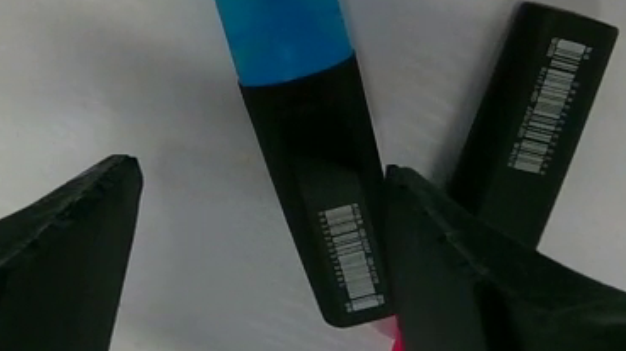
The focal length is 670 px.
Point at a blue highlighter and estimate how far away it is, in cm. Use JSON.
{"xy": [301, 80], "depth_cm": 14.7}
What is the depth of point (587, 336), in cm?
4.9
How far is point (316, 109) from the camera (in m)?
0.150
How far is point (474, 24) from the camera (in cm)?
16.0
